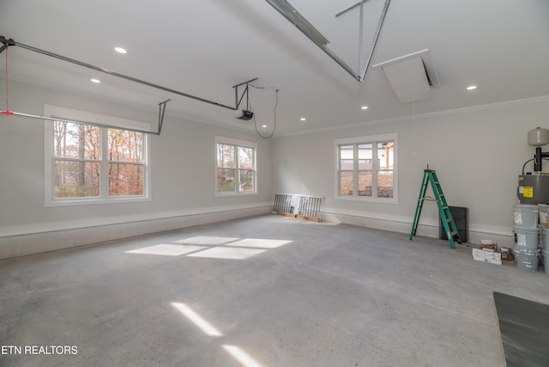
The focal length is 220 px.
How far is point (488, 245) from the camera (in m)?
3.868
